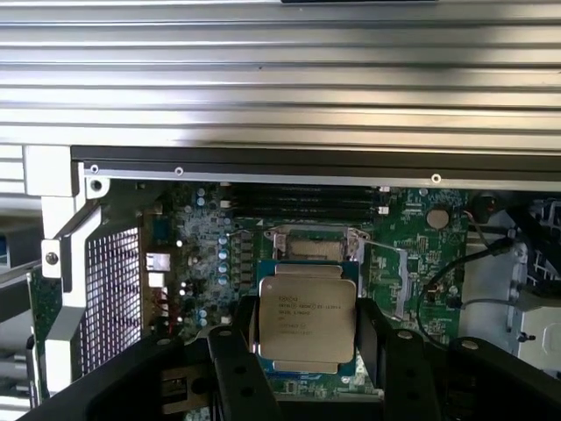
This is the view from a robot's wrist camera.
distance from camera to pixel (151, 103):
0.362 m
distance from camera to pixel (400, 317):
0.340 m
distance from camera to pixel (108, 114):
0.366 m
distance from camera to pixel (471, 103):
0.337 m
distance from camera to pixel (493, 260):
0.341 m
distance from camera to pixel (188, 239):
0.353 m
